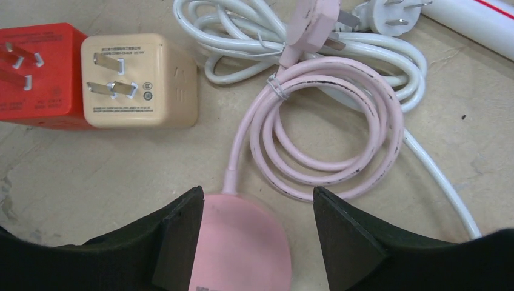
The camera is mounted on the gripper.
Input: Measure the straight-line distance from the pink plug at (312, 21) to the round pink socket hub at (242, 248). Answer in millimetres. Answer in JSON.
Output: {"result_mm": 151}
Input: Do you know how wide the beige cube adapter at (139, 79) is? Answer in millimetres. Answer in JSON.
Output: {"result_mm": 75}
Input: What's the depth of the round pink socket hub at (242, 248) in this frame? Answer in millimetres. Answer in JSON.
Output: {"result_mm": 184}
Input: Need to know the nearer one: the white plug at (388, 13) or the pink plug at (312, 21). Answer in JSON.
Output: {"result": "pink plug"}
